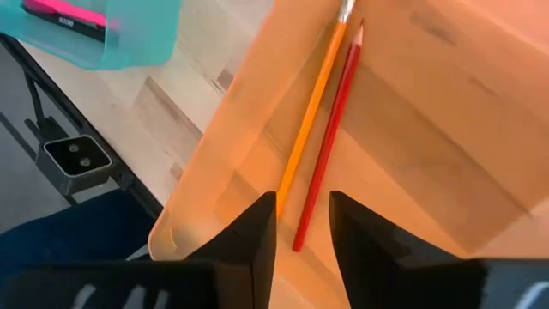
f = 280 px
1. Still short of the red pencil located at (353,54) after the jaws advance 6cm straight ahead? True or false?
true
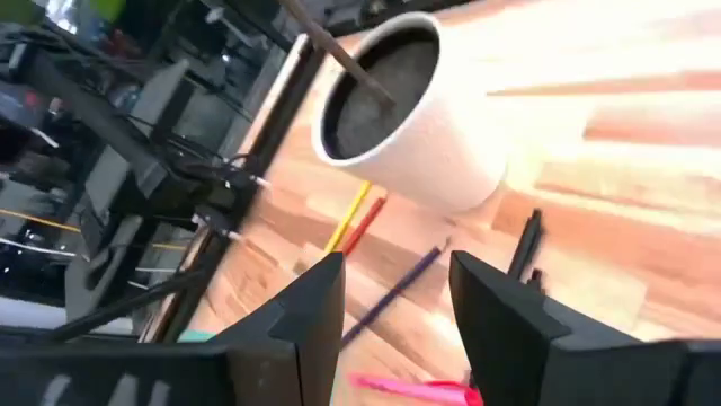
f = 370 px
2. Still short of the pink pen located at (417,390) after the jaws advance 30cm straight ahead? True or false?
false
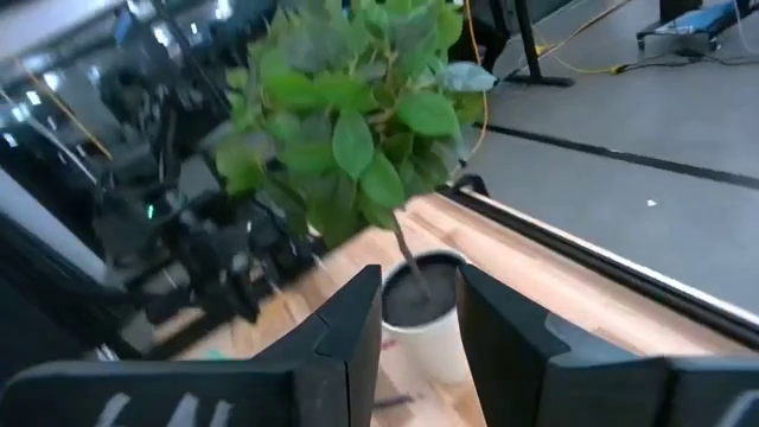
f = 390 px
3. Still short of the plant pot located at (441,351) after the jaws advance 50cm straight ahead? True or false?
false
